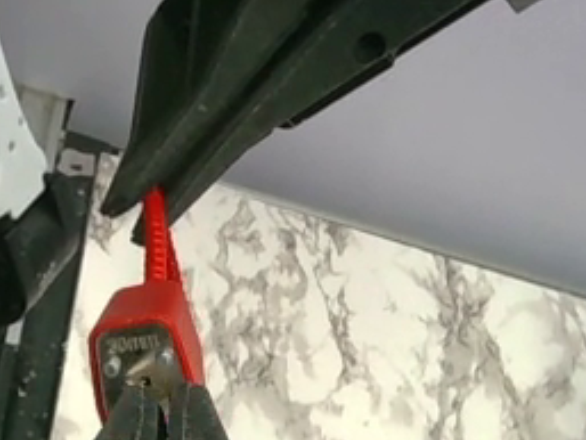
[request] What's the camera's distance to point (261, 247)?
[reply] Roughly 78.4 cm from the viewpoint.
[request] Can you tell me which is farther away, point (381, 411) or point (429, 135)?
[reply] The more distant is point (429, 135).
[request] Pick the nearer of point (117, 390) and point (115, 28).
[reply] Point (117, 390) is closer to the camera.
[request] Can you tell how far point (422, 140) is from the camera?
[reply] About 86.2 cm.
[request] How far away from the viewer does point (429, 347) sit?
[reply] Its depth is about 78.6 cm.
